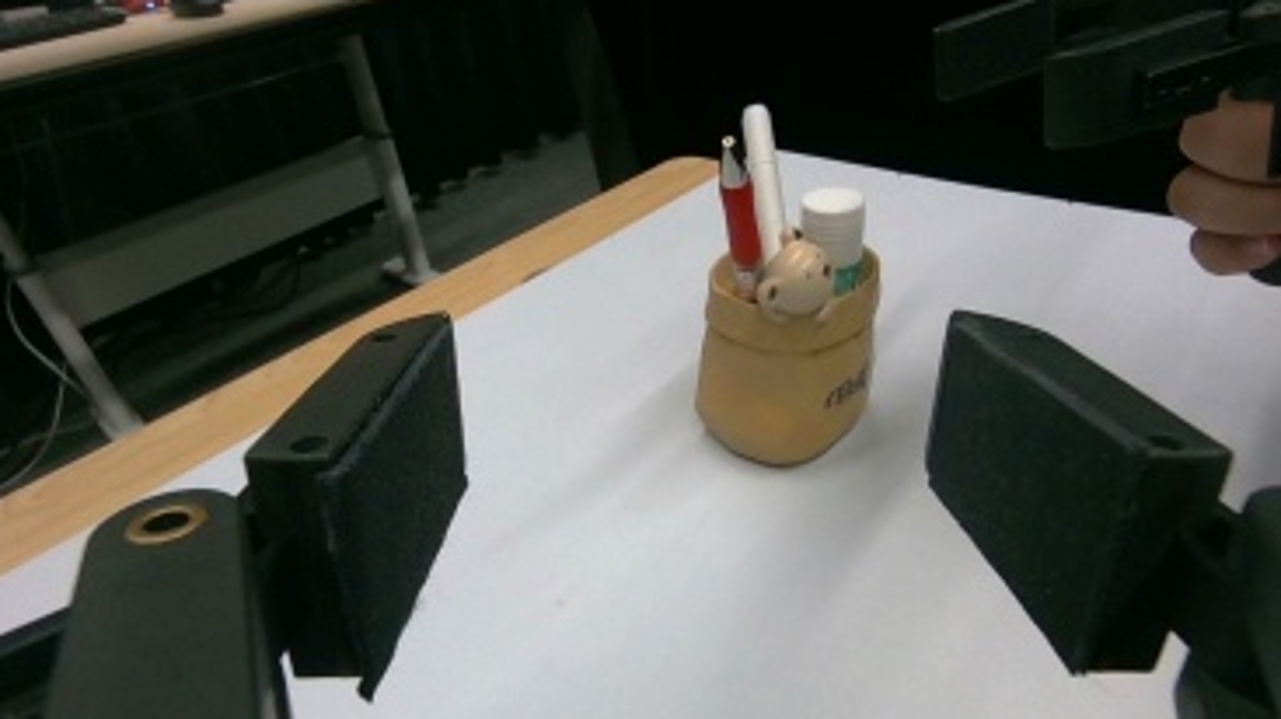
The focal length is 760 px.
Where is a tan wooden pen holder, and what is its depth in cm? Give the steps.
Pixel: (783, 371)
Edge pixels: (701, 344), (871, 361)
Apparent size = sqrt((871 - 701)^2 + (361 - 344)^2) = 171 px
Actual size: about 7.4 cm
Distance from the camera = focal length * actual size / apparent size = 760 * 7.4 / 171 = 32.9 cm
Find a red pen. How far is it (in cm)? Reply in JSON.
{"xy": [734, 190], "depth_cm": 25.8}
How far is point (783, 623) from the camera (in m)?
0.273
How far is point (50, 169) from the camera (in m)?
1.647
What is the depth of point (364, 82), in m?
1.687
